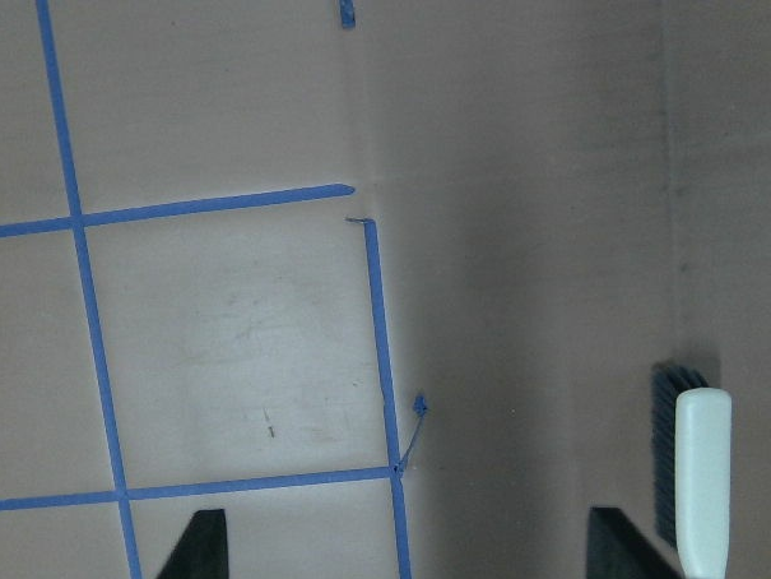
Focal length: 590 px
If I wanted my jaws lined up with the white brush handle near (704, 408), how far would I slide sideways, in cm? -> Roughly 23.1 cm right for the white brush handle near (704, 408).
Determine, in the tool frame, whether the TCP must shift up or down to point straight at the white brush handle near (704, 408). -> In the gripper's frame, the vertical direction toward the white brush handle near (704, 408) is down.
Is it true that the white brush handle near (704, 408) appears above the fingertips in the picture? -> Yes.
